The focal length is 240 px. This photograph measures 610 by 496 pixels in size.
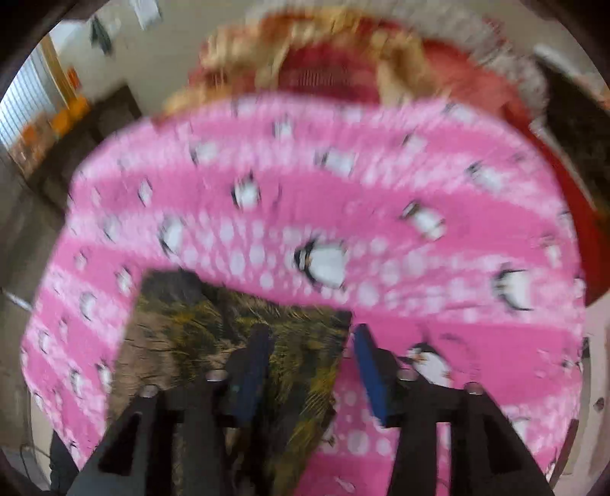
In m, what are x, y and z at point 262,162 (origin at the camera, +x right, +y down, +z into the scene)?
(-0.058, -0.140, 0.281)

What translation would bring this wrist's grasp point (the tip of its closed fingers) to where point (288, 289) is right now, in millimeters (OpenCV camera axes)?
(-18, -18, 88)

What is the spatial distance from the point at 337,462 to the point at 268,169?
0.32 meters

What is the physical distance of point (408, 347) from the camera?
0.18m

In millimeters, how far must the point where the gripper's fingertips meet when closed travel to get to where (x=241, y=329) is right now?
95

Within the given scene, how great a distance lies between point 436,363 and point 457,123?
0.33 m

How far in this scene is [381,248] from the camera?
0.21 m

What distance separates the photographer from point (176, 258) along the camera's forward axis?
250 mm

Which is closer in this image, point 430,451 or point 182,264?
point 430,451

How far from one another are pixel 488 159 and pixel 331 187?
22.0 centimetres

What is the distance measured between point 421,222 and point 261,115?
0.32 metres

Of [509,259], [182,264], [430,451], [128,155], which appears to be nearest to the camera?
[430,451]

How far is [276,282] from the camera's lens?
0.22 m

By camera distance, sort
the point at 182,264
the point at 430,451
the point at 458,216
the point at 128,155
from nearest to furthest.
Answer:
the point at 430,451 → the point at 458,216 → the point at 182,264 → the point at 128,155

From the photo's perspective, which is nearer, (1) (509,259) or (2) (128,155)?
(1) (509,259)

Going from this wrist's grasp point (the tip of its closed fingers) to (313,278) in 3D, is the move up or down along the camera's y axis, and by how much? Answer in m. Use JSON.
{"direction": "up", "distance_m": 0.028}

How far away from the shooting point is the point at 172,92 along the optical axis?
1008 millimetres

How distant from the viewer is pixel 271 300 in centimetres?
21.6

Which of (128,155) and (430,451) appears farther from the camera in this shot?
(128,155)

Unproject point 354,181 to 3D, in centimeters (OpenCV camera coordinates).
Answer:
(5.4, -10.0, 25.0)

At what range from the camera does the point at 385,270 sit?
0.20m

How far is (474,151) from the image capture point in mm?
223

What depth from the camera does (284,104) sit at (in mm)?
354

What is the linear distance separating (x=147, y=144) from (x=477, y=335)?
0.61 metres

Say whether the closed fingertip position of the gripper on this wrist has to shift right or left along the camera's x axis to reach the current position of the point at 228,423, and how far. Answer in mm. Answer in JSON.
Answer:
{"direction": "left", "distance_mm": 27}

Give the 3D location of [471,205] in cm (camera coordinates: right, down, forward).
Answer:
(17.4, -6.9, 19.8)

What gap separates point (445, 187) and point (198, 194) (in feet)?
0.97
